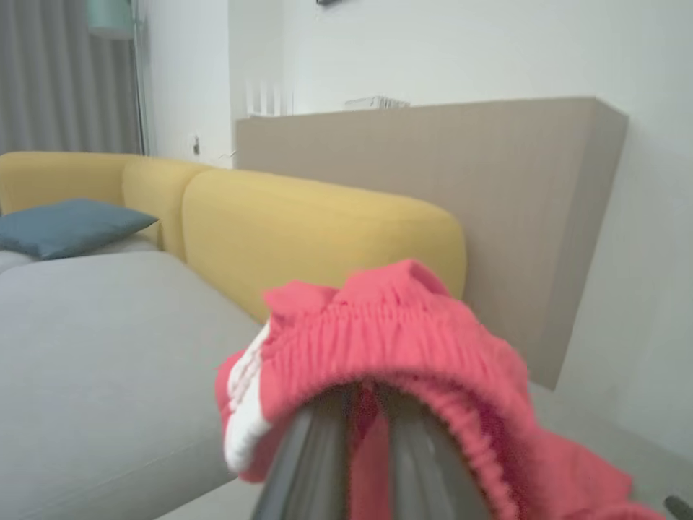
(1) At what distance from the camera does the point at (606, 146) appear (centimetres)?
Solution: roughly 68.1 cm
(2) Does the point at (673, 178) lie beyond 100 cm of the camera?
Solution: nope
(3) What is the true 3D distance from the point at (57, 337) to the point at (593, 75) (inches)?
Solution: roughly 51.3 in
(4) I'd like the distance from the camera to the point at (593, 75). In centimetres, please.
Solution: roughly 78.6 cm
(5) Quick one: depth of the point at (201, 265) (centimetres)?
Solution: roughly 131.2 cm
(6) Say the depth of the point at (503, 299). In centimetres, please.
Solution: roughly 76.0 cm
